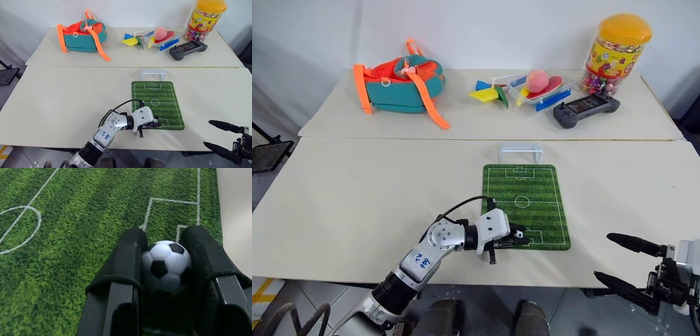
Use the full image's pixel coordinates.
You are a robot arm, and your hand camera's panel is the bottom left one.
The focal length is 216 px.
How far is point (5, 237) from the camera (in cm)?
11.7
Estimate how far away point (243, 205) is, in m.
0.137
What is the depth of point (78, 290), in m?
0.095
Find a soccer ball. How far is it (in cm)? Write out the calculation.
Position in the image: (165, 266)
Edge pixels: (166, 240), (166, 296)
Apparent size = 296 - 240 = 56 px
Actual size ≈ 2.0 cm
Distance from the camera = focal length · actual size / apparent size = 216 · 2.0 / 56 = 7.7 cm
